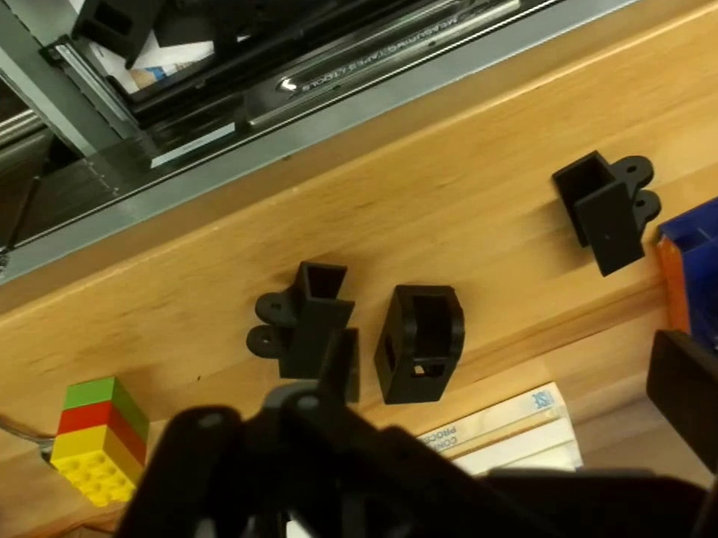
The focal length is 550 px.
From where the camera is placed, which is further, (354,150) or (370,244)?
(370,244)

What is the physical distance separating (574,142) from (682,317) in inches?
8.56

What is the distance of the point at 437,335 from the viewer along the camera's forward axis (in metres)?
0.380

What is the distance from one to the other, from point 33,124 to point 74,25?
144mm

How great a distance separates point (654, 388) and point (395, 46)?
30.2 centimetres

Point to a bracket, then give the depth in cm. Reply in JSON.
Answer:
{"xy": [610, 232], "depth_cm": 33.8}

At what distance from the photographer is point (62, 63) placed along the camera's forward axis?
479mm

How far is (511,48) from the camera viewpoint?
329 mm

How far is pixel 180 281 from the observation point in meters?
0.352

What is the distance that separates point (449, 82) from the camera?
0.331 meters

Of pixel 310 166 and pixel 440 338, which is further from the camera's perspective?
pixel 440 338

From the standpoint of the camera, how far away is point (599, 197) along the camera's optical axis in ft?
1.039

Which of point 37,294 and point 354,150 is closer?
point 354,150

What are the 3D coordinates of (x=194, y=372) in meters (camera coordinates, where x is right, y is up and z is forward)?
(-0.119, -0.076, 0.412)

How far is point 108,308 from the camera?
357 mm

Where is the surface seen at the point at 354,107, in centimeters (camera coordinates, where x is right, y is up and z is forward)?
(-0.2, 10.3, 35.3)

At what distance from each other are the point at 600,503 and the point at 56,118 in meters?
0.494

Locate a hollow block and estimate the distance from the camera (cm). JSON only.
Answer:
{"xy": [407, 350], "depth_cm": 37.1}

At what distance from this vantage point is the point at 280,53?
1.493ft
